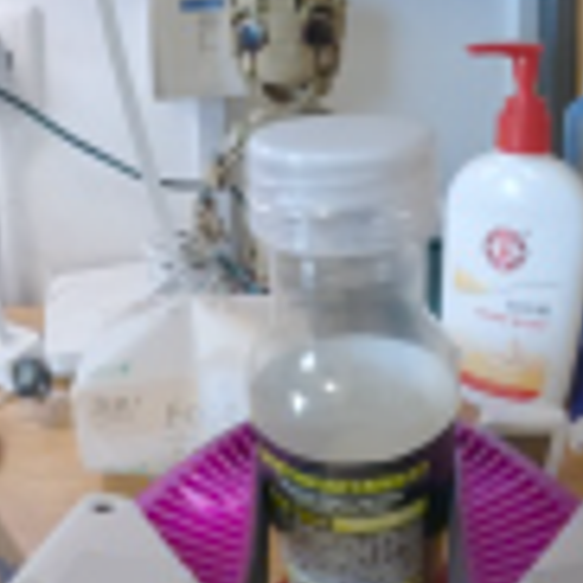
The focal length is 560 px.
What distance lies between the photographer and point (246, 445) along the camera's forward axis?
131 millimetres

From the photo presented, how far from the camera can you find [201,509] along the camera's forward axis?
107 millimetres

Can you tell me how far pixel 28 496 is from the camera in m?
0.261

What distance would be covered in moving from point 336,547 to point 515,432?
0.493 ft

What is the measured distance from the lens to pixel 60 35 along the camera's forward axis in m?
0.382

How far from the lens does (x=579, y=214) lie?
23.1 cm

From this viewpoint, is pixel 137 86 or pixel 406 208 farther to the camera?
pixel 137 86

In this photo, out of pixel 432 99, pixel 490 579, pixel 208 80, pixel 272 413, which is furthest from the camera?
pixel 432 99

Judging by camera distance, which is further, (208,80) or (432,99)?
(432,99)

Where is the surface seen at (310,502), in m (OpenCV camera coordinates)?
(0.003, 0.045, 0.113)

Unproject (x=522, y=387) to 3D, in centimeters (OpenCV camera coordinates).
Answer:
(12.0, 5.4, 27.7)

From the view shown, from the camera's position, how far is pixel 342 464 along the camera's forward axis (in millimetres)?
103

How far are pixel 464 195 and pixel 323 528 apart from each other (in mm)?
190

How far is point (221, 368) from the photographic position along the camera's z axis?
0.271 meters

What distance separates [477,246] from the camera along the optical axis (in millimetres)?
262

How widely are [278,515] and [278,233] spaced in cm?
7.0

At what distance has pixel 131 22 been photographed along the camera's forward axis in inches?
15.22

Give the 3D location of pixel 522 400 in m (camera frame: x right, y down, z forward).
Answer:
(0.121, 0.062, 0.280)

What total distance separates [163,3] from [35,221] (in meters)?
0.214

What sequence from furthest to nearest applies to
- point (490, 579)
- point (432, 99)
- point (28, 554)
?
point (432, 99), point (28, 554), point (490, 579)

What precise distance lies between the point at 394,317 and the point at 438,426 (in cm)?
2.5

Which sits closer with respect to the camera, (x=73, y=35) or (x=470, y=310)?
(x=470, y=310)
